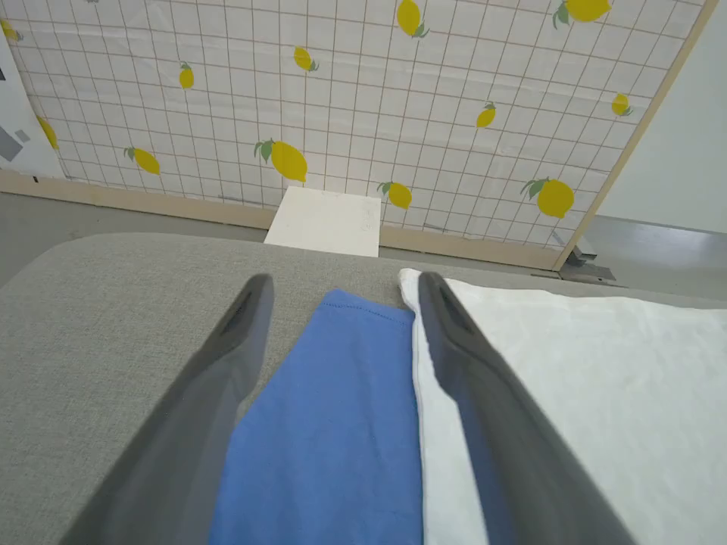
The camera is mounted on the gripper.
Can you tell how much farther the camera is from pixel x=343, y=247 than from pixel x=193, y=322 (centimeters)? Digits only.
43.8

Please report the distance between the lens and pixel x=681, y=211. (in centimeters) Digits only.
106.4

Which is further into the scene, pixel x=107, y=271 or pixel x=195, y=71?
pixel x=195, y=71

Of pixel x=2, y=29 and pixel x=269, y=413, which one is farther from the camera?
pixel x=2, y=29

